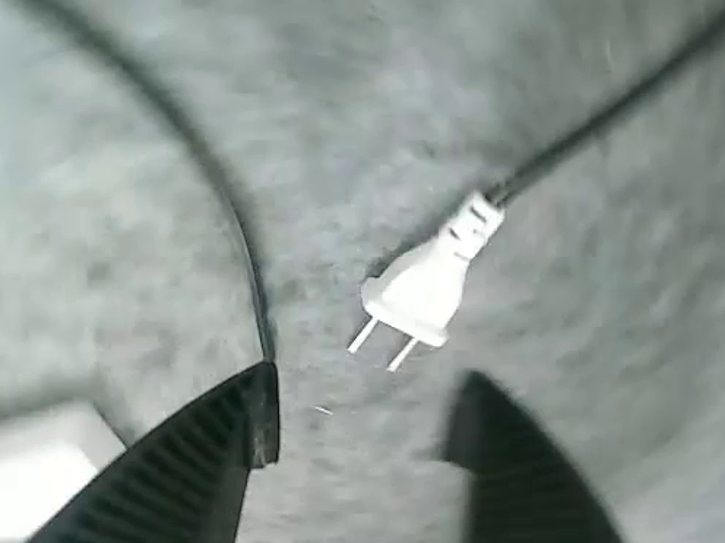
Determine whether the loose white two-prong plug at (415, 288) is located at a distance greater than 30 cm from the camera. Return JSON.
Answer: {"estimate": false}
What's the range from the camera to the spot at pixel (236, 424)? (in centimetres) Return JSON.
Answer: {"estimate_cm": 11.0}
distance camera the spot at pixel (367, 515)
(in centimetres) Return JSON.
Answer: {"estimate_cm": 23.2}
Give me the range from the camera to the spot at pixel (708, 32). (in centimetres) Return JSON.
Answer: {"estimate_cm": 14.6}
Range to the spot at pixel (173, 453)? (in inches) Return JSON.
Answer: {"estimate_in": 3.9}
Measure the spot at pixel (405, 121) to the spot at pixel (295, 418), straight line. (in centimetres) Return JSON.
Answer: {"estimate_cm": 10.0}
